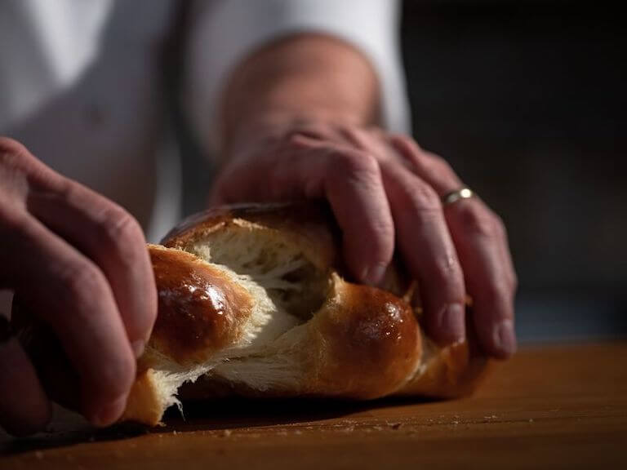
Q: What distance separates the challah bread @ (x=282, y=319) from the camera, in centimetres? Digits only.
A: 68.9
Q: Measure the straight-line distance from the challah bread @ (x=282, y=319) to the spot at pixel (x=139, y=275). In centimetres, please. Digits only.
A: 11.0
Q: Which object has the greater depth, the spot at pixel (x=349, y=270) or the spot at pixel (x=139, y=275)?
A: spot at pixel (x=349, y=270)
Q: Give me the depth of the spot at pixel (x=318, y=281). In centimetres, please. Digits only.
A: 71.4
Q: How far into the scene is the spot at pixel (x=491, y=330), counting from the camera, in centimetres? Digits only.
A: 76.9
